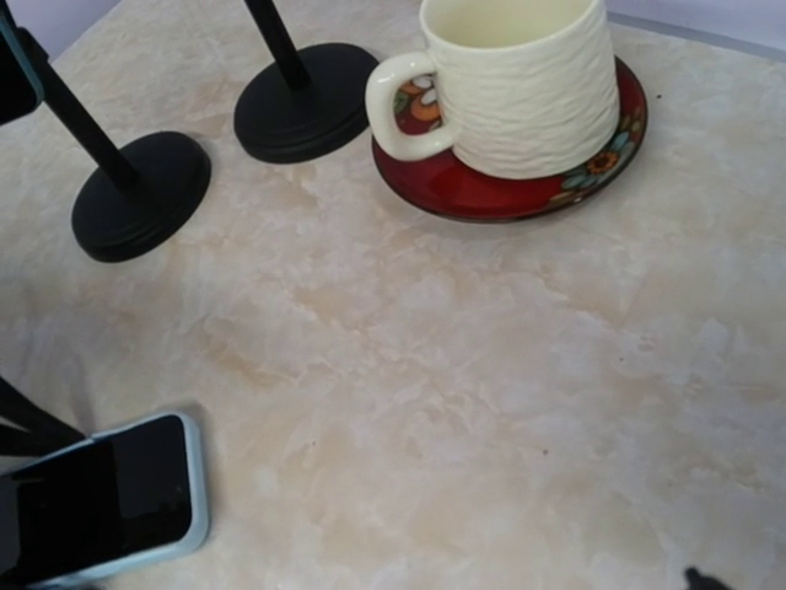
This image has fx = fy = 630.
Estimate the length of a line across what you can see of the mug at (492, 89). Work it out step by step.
Real size: about 13.0 cm
Endpoints: (367, 89), (617, 89)
Size in the image = 617 - 367 = 250 px
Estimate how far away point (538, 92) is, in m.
0.28
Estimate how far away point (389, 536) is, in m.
0.26
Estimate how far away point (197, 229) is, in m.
0.40
